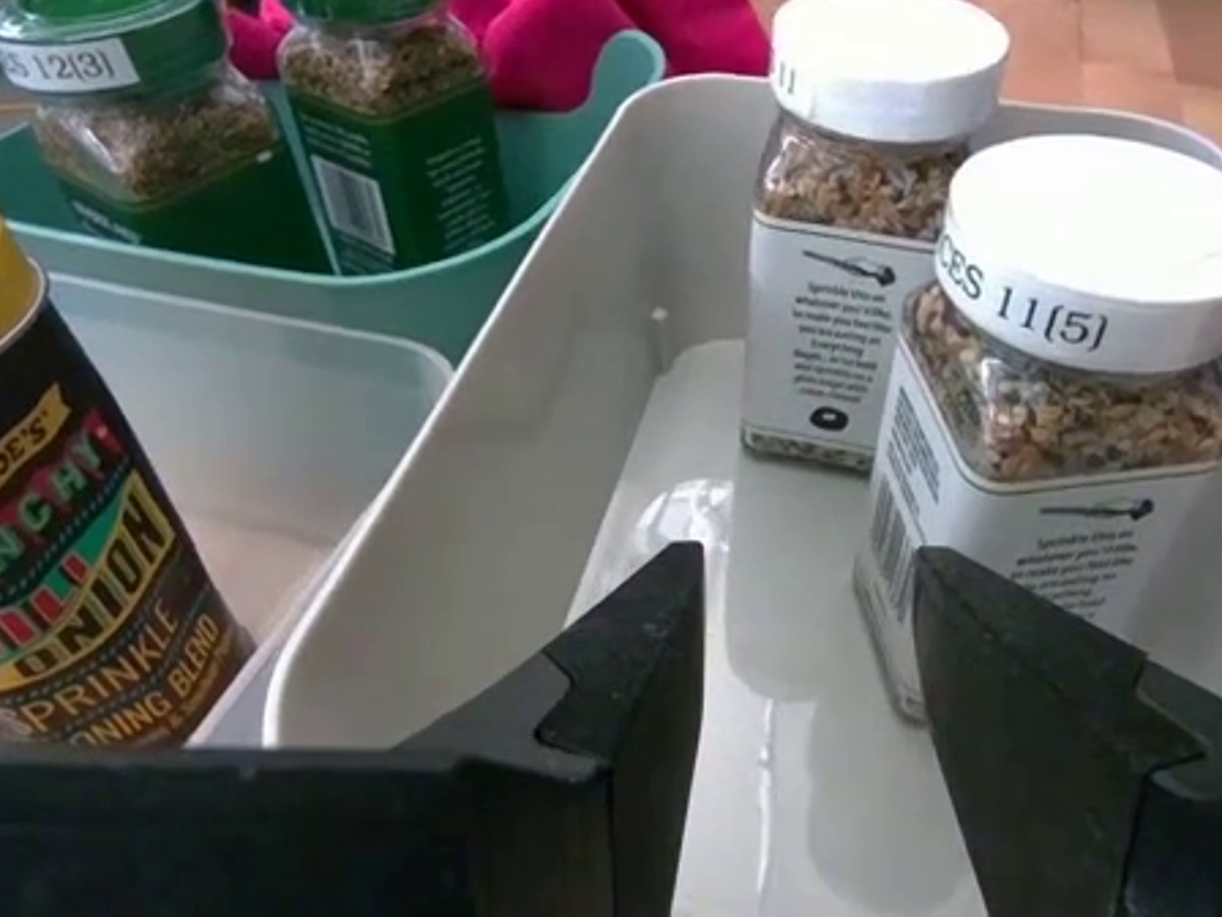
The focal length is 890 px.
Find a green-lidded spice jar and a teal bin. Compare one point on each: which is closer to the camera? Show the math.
Green-lidded spice jar: pixel (156, 129), depth ≈ 19.7 cm
Teal bin: pixel (424, 304), depth ≈ 17.2 cm
Depths: 17.2 < 19.7
Closer: teal bin
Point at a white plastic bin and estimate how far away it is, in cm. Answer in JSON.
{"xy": [579, 465], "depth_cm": 20.7}
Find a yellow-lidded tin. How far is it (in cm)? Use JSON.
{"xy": [23, 604], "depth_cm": 13.6}
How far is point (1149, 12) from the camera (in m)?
0.546
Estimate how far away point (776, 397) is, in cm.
22.5
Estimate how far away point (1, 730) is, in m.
0.151
